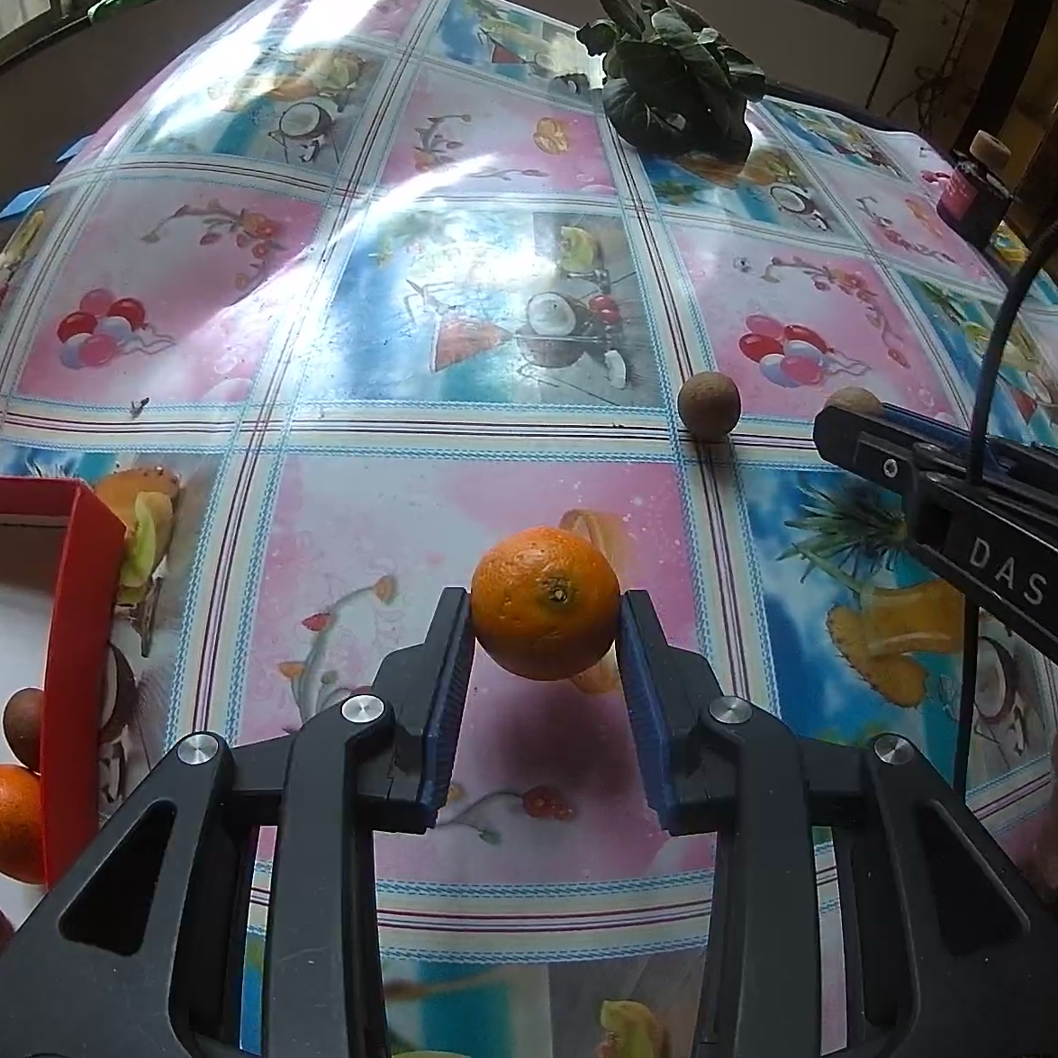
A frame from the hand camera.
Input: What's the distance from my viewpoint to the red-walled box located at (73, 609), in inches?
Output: I'd estimate 4.2 inches.
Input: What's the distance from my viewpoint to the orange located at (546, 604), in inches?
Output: I'd estimate 4.2 inches.
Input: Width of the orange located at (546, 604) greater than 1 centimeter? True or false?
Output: True.
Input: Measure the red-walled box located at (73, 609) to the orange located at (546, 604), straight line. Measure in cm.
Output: It's about 12.9 centimeters.
